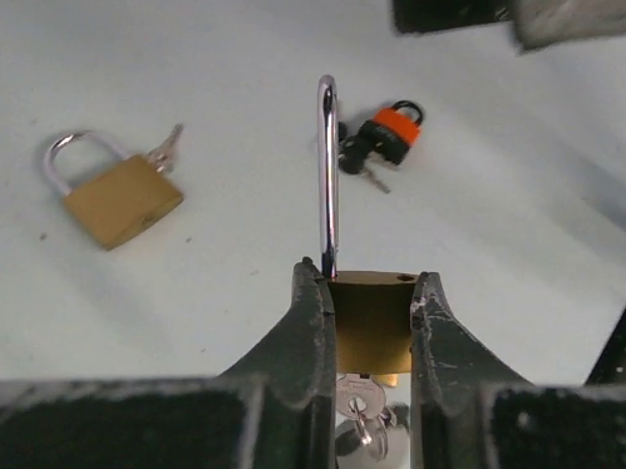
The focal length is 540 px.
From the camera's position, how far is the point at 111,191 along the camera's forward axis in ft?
1.346

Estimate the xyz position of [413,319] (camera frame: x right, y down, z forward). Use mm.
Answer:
(19, 16, 103)

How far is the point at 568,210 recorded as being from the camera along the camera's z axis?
0.473 meters

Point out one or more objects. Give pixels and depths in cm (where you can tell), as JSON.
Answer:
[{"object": "small brass padlock", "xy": [370, 320], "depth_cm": 10.3}, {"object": "key", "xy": [361, 395]}]

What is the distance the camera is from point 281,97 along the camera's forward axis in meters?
0.493

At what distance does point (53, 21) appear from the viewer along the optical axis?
0.503 metres

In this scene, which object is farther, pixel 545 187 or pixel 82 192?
pixel 545 187

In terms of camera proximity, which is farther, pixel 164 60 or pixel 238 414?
pixel 164 60

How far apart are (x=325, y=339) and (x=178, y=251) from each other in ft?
1.082

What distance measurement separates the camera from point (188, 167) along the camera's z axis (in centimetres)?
44.6

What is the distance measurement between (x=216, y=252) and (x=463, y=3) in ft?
0.972

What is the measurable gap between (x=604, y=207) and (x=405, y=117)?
20.8cm

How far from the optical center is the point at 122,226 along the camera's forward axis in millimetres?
400

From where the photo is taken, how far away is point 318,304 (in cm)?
11.0

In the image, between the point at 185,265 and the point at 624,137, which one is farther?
the point at 624,137

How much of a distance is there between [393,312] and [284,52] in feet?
1.505

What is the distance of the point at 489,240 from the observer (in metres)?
0.447

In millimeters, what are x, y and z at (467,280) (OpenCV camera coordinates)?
(125, 37, 426)
